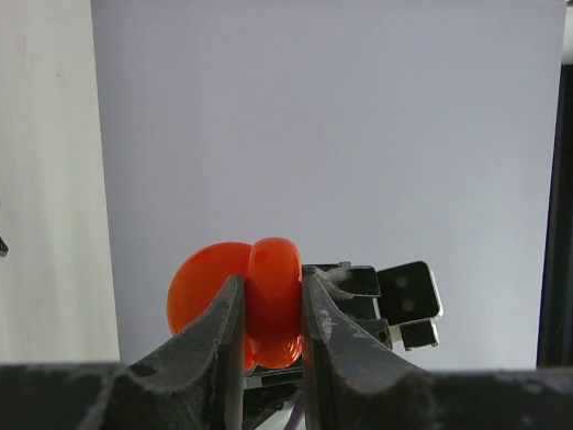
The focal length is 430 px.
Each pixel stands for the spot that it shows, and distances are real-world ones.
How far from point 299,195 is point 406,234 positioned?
9.64 inches

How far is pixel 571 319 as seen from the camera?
2.240 metres

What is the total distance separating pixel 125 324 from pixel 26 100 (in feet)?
1.684

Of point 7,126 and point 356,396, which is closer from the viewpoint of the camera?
point 356,396

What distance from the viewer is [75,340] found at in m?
0.537

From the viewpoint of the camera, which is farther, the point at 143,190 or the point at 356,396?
the point at 143,190

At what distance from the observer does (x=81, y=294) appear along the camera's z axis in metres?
0.572

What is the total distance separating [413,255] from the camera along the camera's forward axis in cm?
90.8

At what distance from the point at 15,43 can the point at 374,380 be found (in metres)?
0.484

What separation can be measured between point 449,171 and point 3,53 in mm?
789

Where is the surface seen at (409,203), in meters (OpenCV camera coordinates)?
(0.255, -0.023, 0.892)

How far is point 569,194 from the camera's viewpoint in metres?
2.231

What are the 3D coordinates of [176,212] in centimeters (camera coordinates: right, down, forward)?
(-21.0, -0.5, 81.1)

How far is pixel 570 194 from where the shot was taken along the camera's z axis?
7.304 ft

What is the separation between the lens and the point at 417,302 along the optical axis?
11.80 inches

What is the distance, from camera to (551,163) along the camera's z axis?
0.940 meters

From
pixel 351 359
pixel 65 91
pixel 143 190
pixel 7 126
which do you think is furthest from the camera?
pixel 143 190

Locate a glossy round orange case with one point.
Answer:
(210,289)
